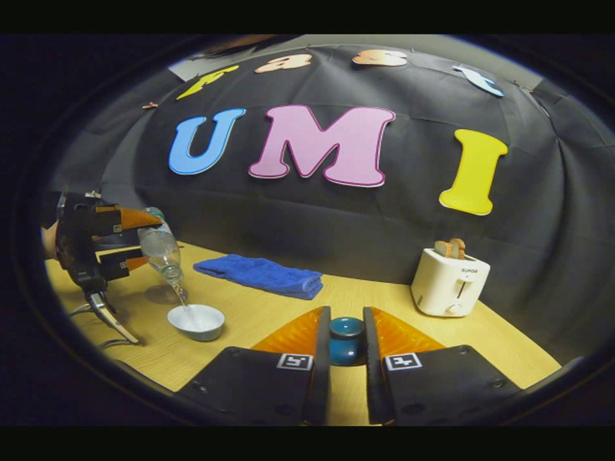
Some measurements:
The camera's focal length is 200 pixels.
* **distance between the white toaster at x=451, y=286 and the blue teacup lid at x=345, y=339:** 30.4 cm
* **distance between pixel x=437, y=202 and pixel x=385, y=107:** 34.1 cm
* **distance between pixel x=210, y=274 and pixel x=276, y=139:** 44.4 cm
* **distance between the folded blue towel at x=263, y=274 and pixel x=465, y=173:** 62.7 cm
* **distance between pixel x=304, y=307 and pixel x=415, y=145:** 51.1 cm
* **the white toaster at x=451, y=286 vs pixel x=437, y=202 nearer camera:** The white toaster at x=451, y=286
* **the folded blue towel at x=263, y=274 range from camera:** 48.8 cm
